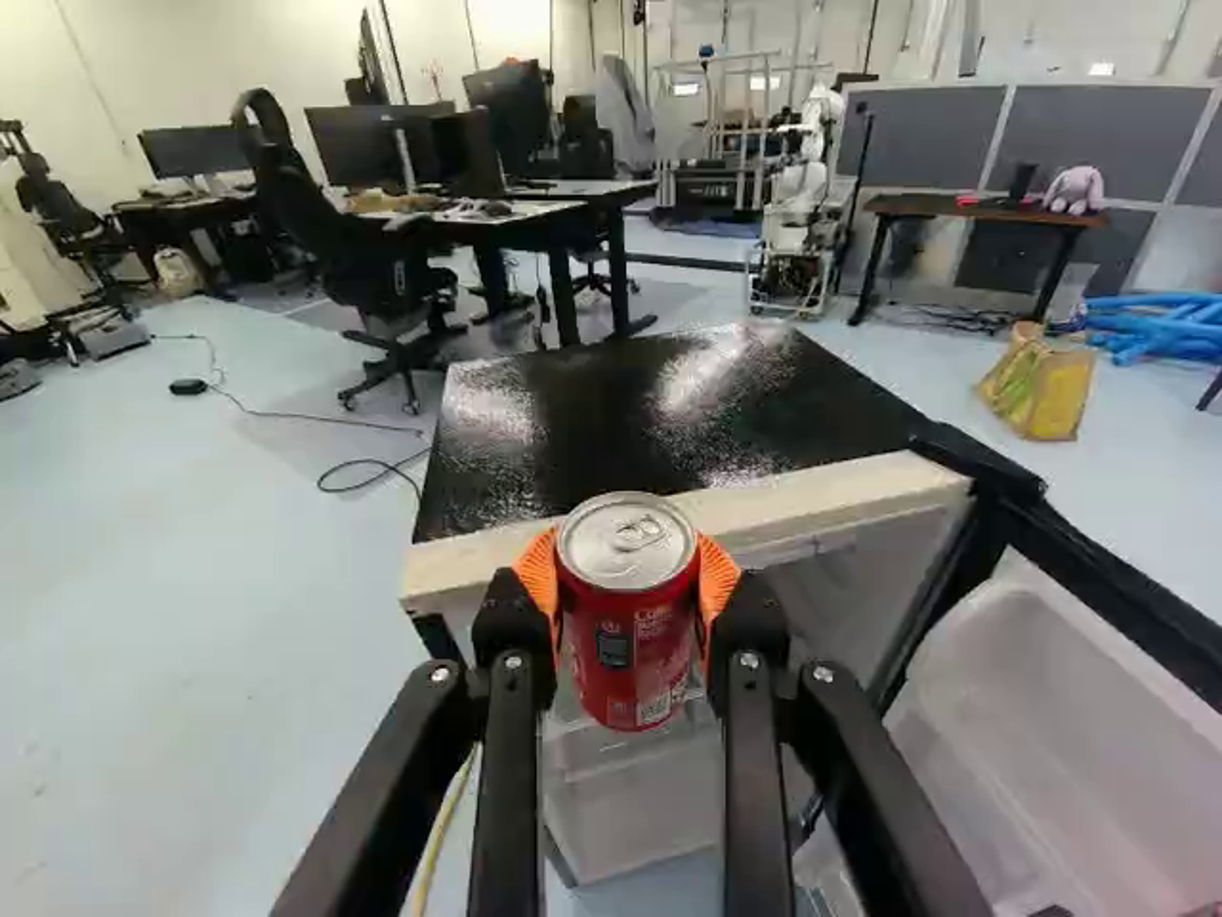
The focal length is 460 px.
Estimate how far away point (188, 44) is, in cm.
347.5
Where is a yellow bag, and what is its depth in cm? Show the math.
Position in the image: (1041, 383)
Edge pixels: (995, 364), (1082, 406)
Span in the image = √((1082 - 995)² + (406 - 364)²) = 97 px
Actual span ≈ 37.7 cm
Distance = focal length · actual span / span in the image = 460 · 37.7 / 97 = 178.8 cm
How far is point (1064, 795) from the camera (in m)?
0.32
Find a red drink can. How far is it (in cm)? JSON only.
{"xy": [629, 642], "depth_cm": 15.6}
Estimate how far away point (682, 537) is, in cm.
16.5
